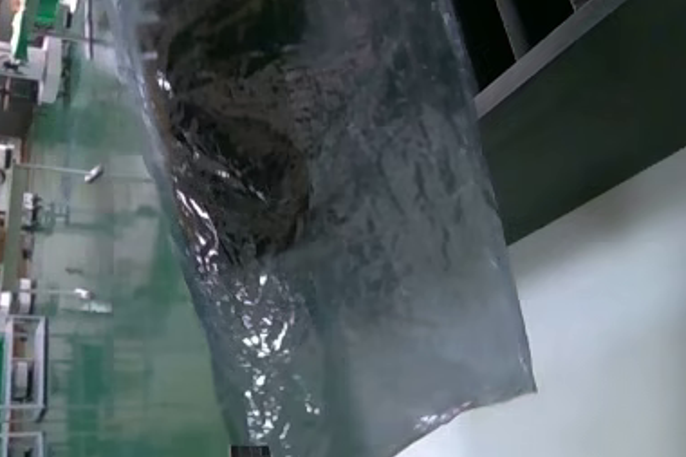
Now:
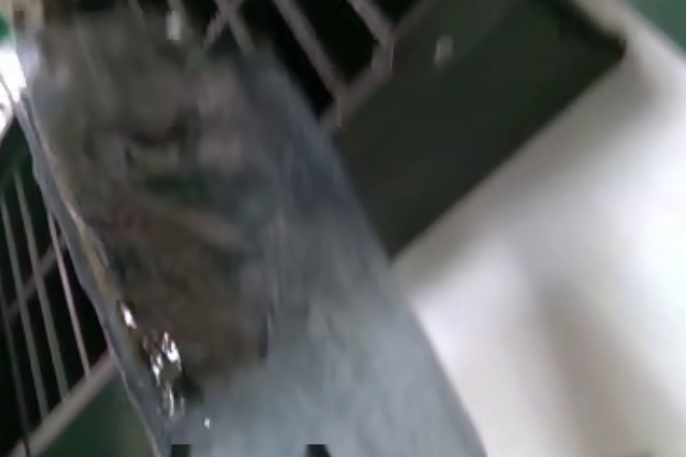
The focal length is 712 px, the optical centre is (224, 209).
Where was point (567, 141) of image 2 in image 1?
out of view
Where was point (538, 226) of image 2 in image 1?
out of view
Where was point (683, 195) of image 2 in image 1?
out of view
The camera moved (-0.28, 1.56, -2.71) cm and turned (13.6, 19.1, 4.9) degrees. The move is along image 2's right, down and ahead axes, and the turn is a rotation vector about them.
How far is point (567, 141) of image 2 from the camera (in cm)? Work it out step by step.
Match in image 1: out of view, so can't triangulate
Depth ≈ 42.5 cm
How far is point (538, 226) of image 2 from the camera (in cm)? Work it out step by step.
Match in image 1: out of view, so can't triangulate
Depth ≈ 43.0 cm
